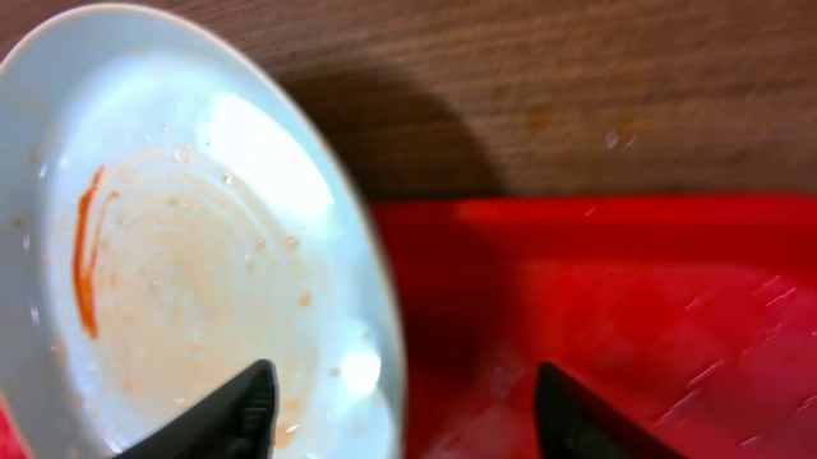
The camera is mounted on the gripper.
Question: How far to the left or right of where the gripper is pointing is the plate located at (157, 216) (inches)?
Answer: About 3.3 inches to the left, I think.

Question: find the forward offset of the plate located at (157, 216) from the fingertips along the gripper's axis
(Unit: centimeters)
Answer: Looks like 5.6 centimeters.

